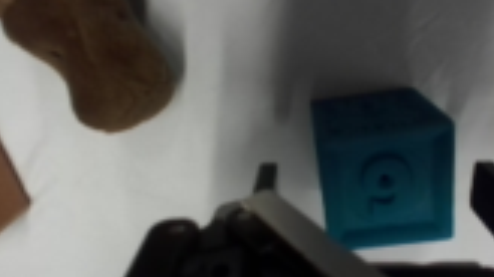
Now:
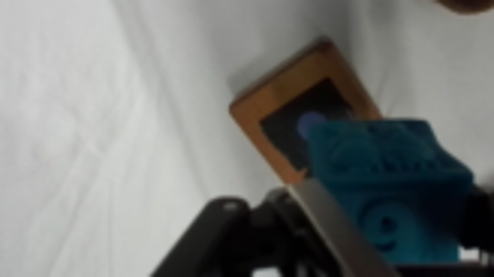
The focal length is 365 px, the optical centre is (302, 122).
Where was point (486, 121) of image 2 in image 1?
hidden
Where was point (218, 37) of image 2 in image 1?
out of view
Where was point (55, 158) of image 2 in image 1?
out of view
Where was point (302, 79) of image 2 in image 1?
out of view
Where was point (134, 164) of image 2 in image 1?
out of view
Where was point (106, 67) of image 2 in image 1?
out of view
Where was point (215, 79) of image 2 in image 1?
out of view
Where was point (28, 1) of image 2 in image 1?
out of view
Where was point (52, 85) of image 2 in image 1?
out of view
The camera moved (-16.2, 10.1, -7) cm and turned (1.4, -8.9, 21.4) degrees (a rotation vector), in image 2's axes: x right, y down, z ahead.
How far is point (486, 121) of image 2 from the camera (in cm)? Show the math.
Same point in image 1: hidden, so can't triangulate
Depth ≈ 29.8 cm
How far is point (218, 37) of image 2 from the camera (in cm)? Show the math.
Same point in image 1: out of view, so can't triangulate
Depth ≈ 28.2 cm
